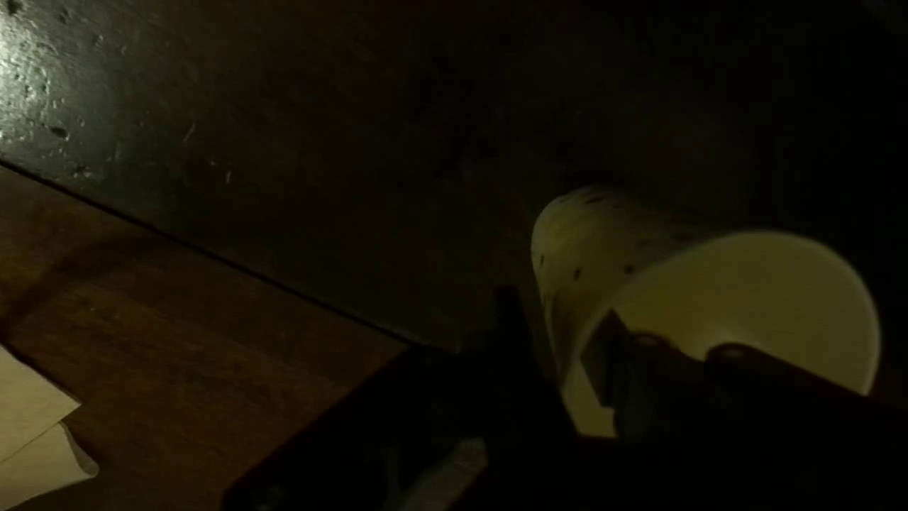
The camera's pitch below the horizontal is 66°.
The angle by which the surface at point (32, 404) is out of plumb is 89°.
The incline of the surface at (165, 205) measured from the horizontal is 0°.
